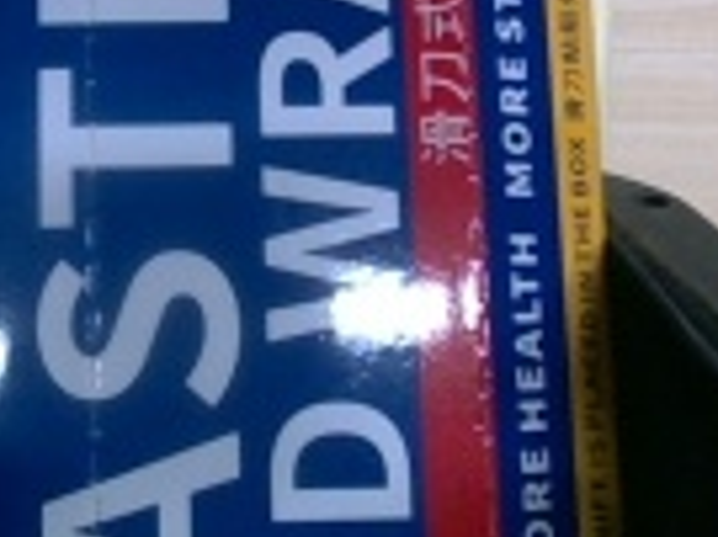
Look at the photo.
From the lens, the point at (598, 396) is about 9cm away.
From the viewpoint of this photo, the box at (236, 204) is 8cm away.
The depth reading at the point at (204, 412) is 8cm.
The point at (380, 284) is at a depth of 9cm.
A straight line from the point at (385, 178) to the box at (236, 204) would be 1cm long.
